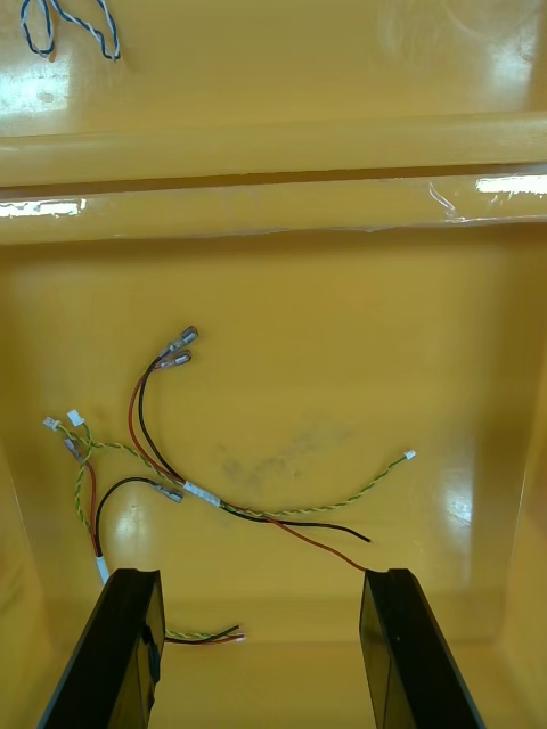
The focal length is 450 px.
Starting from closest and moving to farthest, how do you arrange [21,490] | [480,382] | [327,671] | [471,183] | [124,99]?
[471,183] < [124,99] < [480,382] < [21,490] < [327,671]

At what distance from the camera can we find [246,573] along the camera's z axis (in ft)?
0.919

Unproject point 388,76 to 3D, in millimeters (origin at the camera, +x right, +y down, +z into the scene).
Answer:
(54, -125, 194)

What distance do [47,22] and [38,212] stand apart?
3.89 inches

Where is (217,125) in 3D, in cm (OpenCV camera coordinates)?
(-2.1, -10.7, 20.0)

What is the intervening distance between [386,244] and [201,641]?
276mm

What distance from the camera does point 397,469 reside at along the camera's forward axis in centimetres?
25.6

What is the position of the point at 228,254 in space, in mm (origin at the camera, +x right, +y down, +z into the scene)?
(-17, -53, 219)

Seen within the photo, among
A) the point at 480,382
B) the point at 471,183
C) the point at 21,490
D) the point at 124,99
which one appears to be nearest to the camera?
the point at 471,183

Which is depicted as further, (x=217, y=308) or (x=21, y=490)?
(x=21, y=490)

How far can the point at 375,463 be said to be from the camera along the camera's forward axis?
0.255 m

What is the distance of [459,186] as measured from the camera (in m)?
0.148

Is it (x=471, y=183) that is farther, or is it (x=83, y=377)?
(x=83, y=377)

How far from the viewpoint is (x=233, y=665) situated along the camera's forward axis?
0.291 meters

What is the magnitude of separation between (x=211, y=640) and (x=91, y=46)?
0.341 metres

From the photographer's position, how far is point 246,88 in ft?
0.641

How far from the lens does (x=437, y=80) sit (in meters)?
0.194

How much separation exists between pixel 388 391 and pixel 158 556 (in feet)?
0.562

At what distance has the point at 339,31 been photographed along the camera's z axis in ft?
0.618

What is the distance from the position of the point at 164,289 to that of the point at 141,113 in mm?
79

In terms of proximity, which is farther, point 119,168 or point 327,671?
point 327,671

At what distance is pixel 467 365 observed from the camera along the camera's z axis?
0.235 meters
